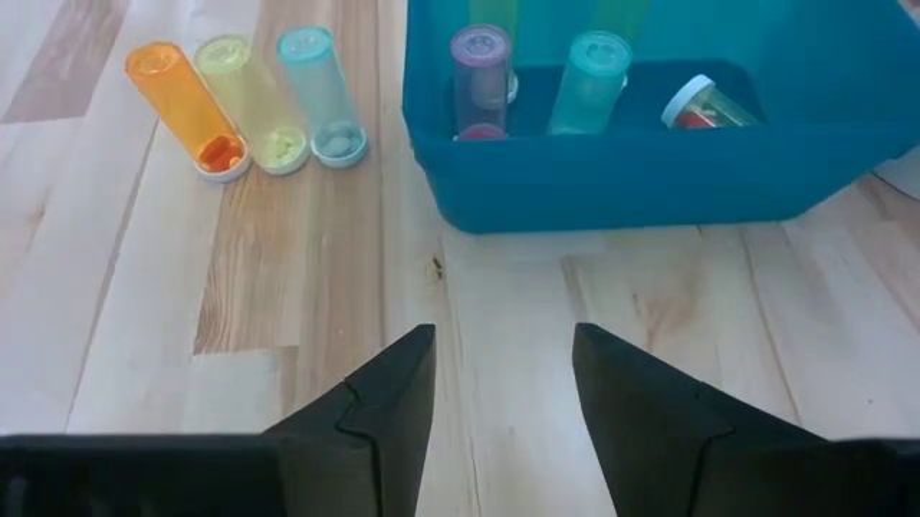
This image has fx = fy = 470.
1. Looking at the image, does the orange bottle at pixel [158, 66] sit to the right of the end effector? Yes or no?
no
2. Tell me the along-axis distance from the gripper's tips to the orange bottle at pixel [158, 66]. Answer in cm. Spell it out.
ten centimetres
